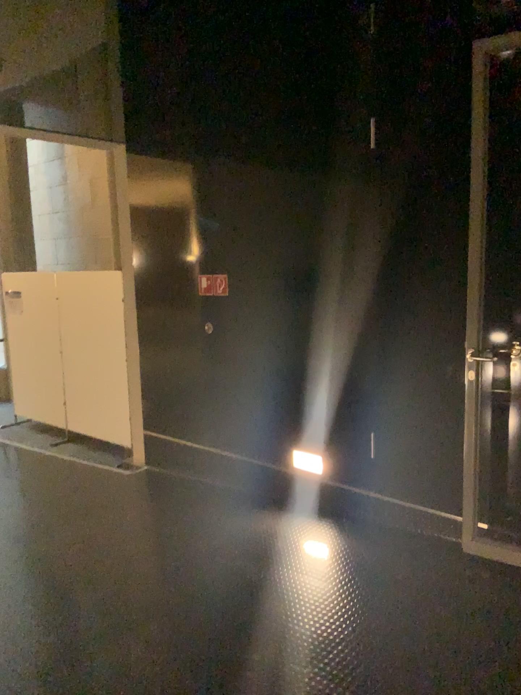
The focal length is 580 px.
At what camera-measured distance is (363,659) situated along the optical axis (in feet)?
7.67

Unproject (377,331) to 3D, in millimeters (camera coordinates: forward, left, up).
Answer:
(3461, -704, 52)

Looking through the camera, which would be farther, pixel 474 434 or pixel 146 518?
pixel 146 518

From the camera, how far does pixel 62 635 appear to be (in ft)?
8.71

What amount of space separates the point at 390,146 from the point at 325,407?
1.65 m

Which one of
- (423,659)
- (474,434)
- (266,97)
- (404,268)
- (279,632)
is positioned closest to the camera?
(423,659)

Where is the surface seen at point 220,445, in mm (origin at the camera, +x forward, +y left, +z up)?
(4508, 308, -820)

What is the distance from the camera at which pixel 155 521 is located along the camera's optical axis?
388 centimetres

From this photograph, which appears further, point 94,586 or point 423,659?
point 94,586

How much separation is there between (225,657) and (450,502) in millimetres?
1581

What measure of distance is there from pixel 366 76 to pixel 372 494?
2511mm

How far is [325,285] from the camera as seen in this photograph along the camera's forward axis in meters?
3.65

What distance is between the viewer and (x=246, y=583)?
9.90ft

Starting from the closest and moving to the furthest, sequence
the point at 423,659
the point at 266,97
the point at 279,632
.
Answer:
1. the point at 423,659
2. the point at 279,632
3. the point at 266,97

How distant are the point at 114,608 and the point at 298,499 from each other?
1.52 m

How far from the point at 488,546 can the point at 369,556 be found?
629mm

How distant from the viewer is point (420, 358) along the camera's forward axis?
330 cm

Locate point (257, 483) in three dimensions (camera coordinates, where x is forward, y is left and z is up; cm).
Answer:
(424, 1, -105)

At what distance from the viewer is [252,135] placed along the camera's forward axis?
3.89m

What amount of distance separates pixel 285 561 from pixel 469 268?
73.3 inches

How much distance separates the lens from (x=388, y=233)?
3328mm

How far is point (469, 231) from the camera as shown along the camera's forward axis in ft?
9.14
